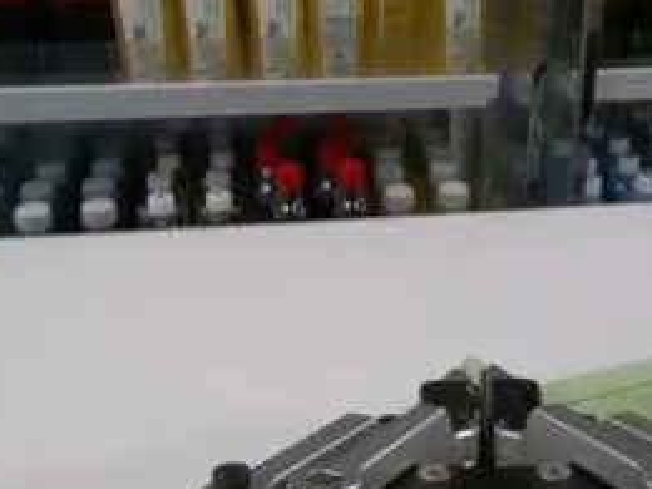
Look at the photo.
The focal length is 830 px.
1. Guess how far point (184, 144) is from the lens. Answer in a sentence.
Seen from the camera, point (184, 144) lies at a depth of 46.7 in.
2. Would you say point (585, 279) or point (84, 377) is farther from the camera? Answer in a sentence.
For point (585, 279) versus point (84, 377), the deeper object is point (585, 279).
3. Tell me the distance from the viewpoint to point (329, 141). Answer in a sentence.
Point (329, 141) is at a depth of 43.3 in.
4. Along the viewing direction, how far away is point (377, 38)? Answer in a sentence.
From the lens, point (377, 38) is about 37.7 in away.
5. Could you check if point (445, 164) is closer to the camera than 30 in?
No
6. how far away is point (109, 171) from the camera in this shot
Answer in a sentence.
From where the picture was taken, point (109, 171) is about 43.3 in away.
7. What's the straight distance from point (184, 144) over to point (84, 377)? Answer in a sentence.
The distance from point (184, 144) to point (84, 377) is 34.2 in.
